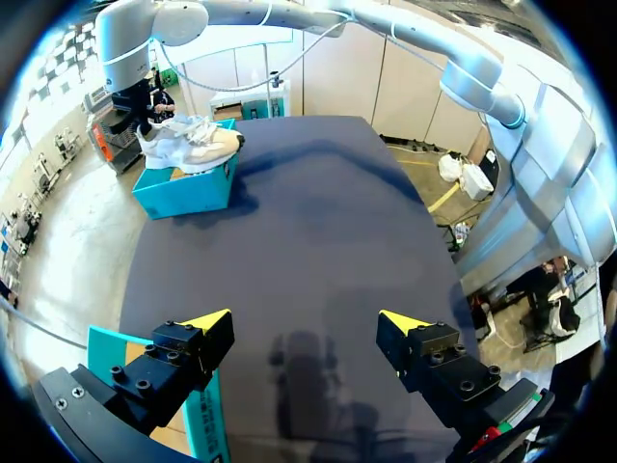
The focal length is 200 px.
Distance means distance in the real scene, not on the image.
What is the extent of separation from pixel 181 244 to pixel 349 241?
470 mm

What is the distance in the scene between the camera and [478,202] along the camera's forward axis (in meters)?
1.787

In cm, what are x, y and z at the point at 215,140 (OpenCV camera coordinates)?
(-18.8, -19.9, 35.8)

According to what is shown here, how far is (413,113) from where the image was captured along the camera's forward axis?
1.870 metres

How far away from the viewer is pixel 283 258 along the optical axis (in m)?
0.491

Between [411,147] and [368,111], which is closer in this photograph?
[368,111]

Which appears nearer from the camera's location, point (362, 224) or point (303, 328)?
point (303, 328)

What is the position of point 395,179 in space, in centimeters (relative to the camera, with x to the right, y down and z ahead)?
(32.6, -20.7, 67.5)

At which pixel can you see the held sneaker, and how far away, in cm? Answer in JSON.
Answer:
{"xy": [192, 143], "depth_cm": 34.6}

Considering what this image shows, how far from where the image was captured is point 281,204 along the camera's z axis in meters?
0.591

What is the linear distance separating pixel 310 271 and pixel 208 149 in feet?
1.170

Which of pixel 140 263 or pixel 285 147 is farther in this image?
pixel 285 147

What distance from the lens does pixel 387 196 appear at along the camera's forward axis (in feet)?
2.045

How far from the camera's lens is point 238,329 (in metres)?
0.391

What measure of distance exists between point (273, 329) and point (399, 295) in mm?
300

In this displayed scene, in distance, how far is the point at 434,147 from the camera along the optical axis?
7.297 feet

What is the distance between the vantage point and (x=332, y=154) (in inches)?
29.53

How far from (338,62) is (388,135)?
43.38 inches
